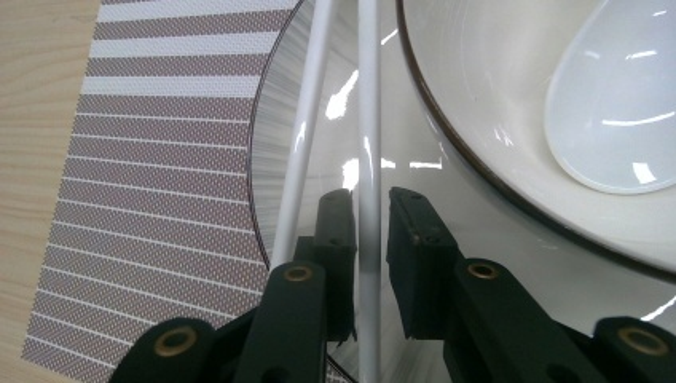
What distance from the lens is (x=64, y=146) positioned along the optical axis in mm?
201

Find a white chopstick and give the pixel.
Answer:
(367, 120)

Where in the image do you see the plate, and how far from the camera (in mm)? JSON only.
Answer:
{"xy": [275, 144], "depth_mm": 131}

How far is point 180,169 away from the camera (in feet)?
0.567

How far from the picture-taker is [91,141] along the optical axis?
19.5cm

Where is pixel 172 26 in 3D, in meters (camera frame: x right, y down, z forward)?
(-0.089, -0.090, 0.187)

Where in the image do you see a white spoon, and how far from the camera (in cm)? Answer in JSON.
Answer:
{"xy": [613, 102], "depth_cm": 9.2}

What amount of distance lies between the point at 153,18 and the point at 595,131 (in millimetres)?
214

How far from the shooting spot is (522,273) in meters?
0.116

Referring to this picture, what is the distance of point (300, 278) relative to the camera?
0.067m

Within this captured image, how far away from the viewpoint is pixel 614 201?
9.7 centimetres

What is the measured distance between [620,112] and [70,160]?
252mm

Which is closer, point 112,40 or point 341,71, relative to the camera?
point 341,71

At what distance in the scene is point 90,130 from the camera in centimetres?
19.6

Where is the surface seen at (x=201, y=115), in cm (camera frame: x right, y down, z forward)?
(-6.8, -3.8, 17.3)

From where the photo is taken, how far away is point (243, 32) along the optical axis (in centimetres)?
17.2

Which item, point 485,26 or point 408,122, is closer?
point 485,26

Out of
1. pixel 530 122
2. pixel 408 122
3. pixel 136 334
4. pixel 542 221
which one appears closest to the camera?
pixel 542 221

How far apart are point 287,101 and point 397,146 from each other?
0.046 m

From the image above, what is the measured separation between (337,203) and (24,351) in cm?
21.5
